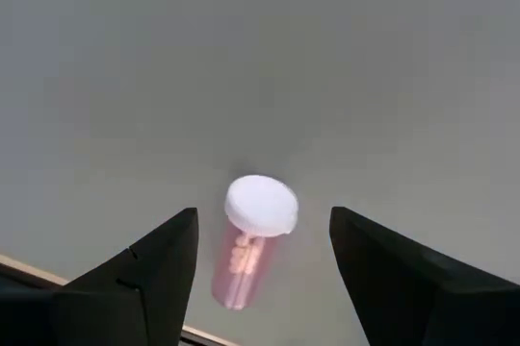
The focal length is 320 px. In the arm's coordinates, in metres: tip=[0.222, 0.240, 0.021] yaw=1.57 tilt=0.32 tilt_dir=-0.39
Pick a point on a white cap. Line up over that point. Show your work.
White cap: pixel (251, 231)
Spot straight below the gripper: (271, 218)
Offset right in the picture ≈ -0.006 m
Offset up in the picture ≈ -0.004 m
Picture right, in the arm's axes = (cos(yaw), sin(yaw)) = (cos(1.57), sin(1.57)) = (0.001, 1.000)
Picture up, in the arm's axes = (-sin(yaw), cos(yaw)) = (-1.000, 0.001)
Move = offset right · picture right + offset up · picture up = -0.006 · (0.001, 1.000) + (-0.004) · (-1.000, 0.001) = (0.004, -0.006) m
New position = tip + move = (0.222, 0.240) + (0.004, -0.006) = (0.226, 0.234) m
Length of the move = √(0.004² + (-0.006)²) = 0.007 m
Lined up before the move (within 0.02 m)? 0.007 < 0.02, so yes
